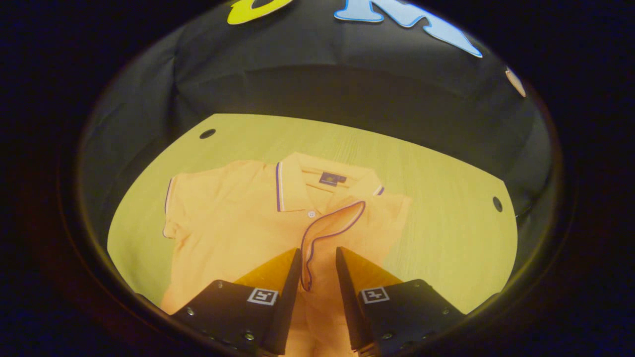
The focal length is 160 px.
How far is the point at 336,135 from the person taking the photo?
36.9 centimetres

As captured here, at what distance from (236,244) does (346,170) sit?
0.218 m

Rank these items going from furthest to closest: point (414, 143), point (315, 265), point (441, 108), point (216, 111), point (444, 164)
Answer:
1. point (216, 111)
2. point (414, 143)
3. point (444, 164)
4. point (441, 108)
5. point (315, 265)

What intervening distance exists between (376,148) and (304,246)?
0.926ft

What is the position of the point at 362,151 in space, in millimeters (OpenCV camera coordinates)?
(96, -76, 327)

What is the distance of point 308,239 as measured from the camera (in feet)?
0.588

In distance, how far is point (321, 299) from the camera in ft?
0.408

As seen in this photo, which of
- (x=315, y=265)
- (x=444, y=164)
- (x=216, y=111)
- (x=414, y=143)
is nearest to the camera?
(x=315, y=265)

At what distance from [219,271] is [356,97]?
458 mm

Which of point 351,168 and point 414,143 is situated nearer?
point 351,168

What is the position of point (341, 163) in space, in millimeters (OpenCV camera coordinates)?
(42, -40, 289)

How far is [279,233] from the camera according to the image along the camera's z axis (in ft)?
0.605

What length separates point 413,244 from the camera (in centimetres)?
17.7

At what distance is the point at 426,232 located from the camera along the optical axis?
0.191 m

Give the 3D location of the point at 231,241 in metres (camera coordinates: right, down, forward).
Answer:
(-0.109, 0.085, 0.168)

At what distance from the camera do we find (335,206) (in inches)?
8.52

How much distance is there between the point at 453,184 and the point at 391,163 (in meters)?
0.169

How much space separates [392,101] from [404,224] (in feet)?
1.021

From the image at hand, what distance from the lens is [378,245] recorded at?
6.80 inches

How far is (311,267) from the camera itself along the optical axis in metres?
0.153

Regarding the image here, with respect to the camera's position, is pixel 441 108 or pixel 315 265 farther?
pixel 441 108

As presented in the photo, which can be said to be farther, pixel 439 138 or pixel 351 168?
pixel 439 138
